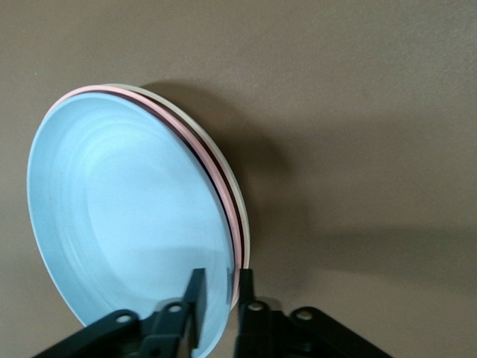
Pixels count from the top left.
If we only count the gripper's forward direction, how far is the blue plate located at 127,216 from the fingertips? 6.7cm
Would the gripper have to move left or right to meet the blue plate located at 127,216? left
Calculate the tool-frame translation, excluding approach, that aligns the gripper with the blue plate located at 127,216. left 7.8cm and up 2.3cm
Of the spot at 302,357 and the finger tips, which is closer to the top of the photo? the finger tips
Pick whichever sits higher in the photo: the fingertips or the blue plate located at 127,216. the blue plate located at 127,216
